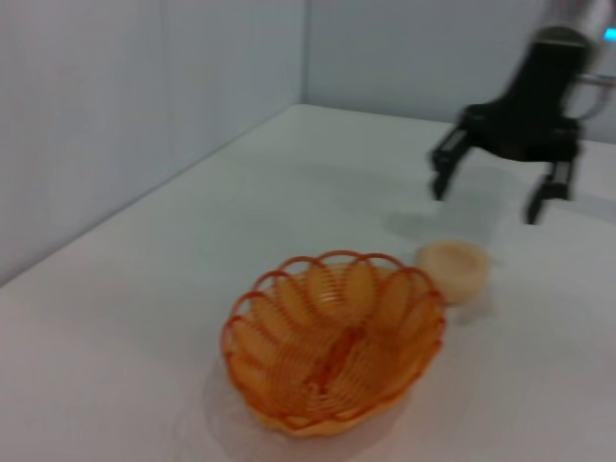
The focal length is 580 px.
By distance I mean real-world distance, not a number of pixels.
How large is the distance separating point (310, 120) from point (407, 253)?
1.268 feet

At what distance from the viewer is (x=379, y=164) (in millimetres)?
741

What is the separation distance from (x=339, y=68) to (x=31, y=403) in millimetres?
683

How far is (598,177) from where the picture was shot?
0.732 meters

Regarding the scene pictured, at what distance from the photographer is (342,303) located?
440 millimetres

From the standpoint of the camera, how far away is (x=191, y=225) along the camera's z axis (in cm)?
58.2

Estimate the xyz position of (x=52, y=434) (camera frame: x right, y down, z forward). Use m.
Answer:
(-0.148, 0.119, 0.352)

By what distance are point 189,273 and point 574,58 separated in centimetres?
34.9

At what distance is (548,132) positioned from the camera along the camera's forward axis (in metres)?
0.453

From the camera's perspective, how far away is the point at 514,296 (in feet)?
1.630

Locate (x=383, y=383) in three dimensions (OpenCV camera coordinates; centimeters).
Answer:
(5.3, 9.7, 38.2)

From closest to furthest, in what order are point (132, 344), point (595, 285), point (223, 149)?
point (132, 344) < point (595, 285) < point (223, 149)

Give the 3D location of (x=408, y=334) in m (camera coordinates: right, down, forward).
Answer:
(0.076, 0.072, 0.416)

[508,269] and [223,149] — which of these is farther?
[223,149]

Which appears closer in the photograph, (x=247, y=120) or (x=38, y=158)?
(x=38, y=158)

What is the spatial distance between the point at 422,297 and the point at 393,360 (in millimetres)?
56

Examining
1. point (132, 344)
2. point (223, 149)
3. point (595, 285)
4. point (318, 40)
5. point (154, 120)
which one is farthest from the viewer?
point (318, 40)

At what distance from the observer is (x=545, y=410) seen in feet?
1.259

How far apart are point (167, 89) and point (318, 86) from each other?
364mm

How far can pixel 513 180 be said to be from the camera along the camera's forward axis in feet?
2.336

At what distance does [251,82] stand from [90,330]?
0.446m

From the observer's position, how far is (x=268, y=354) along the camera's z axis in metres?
0.390

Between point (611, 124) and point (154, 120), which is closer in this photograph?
point (154, 120)
